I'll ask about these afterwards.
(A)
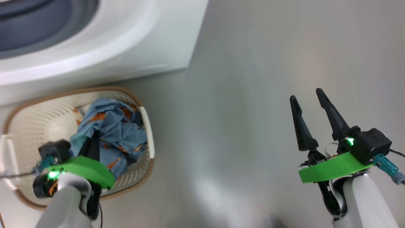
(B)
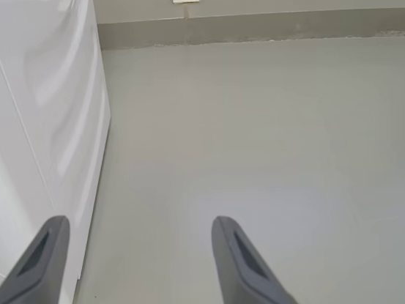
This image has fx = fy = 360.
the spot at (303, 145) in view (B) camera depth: 68.6 centimeters.
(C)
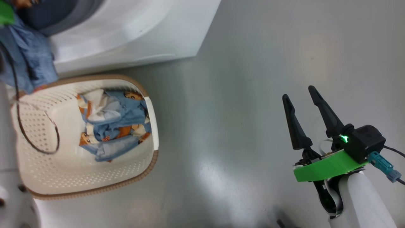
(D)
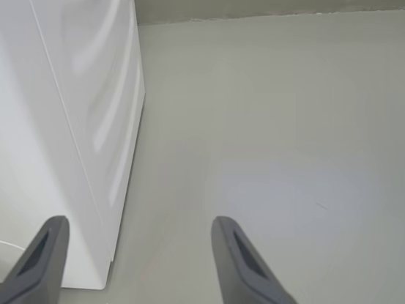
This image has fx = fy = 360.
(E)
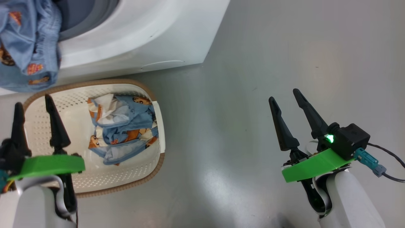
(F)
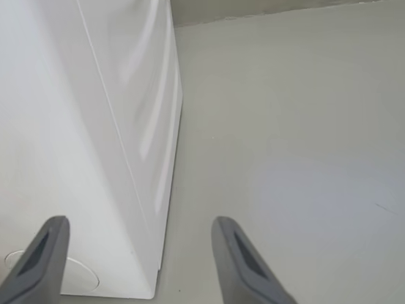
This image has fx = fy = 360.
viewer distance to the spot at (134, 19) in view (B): 92.6 centimeters.
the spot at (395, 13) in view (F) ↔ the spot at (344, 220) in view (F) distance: 57.5 centimeters.
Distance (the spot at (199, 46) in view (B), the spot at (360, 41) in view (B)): 39.7 centimeters.
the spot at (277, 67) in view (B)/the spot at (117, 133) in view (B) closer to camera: The spot at (117, 133) in view (B).
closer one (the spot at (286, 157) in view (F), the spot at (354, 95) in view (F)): The spot at (286, 157) in view (F).
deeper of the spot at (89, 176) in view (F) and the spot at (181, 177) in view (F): The spot at (181, 177) in view (F).
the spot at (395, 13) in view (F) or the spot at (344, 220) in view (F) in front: The spot at (344, 220) in view (F).
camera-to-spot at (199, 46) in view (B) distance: 96.9 centimeters.
